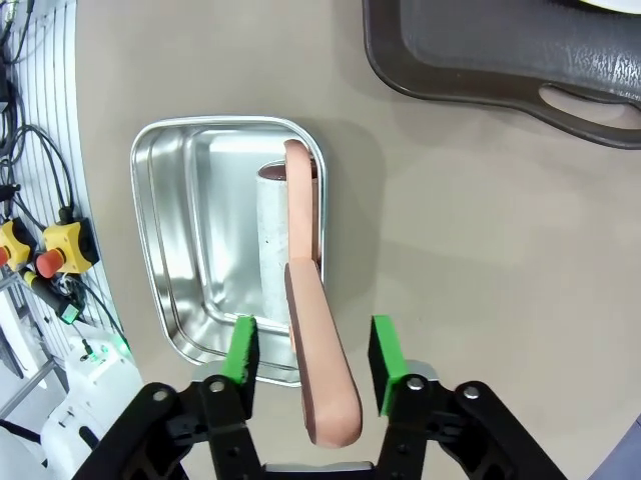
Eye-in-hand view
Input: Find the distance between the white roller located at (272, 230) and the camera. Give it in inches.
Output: 8.3
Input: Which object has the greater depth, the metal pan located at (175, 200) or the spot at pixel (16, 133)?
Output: spot at pixel (16, 133)
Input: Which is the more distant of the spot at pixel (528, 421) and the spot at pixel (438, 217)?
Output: spot at pixel (528, 421)
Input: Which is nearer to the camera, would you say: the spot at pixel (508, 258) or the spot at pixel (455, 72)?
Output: spot at pixel (455, 72)
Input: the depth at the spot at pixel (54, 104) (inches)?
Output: 17.2
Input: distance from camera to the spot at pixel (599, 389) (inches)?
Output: 9.9
